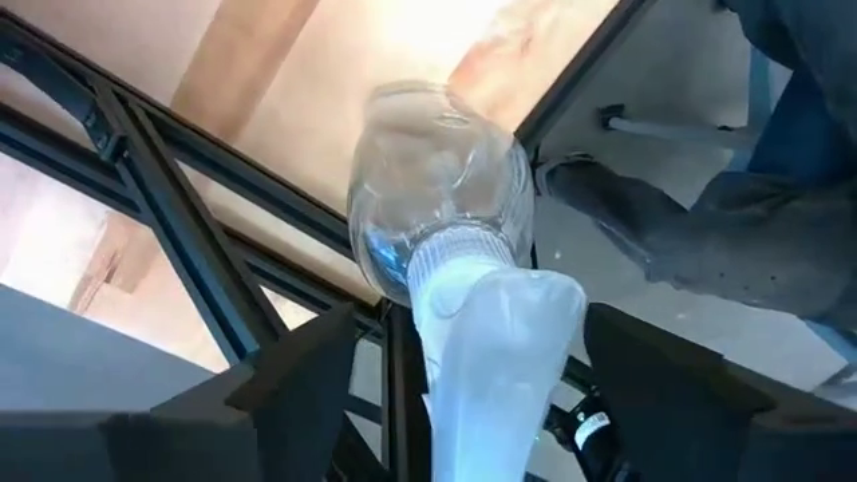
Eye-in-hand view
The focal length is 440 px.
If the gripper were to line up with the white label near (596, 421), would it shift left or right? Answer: right
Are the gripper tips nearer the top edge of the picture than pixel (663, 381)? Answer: yes
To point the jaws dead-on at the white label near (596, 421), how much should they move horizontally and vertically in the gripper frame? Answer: right 5.6 in; down 9.2 in
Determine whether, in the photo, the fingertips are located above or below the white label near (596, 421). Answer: above
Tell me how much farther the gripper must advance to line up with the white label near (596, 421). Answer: 8.9 in
